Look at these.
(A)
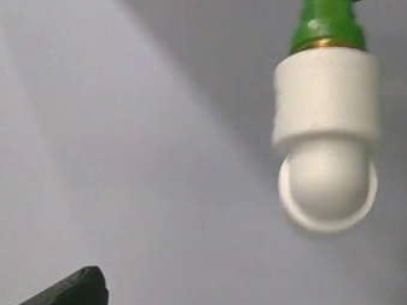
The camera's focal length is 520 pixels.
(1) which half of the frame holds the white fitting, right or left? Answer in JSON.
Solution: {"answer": "right"}
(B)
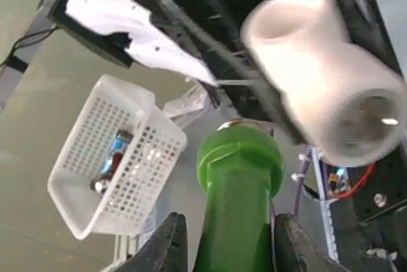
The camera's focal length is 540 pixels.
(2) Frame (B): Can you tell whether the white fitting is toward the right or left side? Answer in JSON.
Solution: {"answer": "right"}
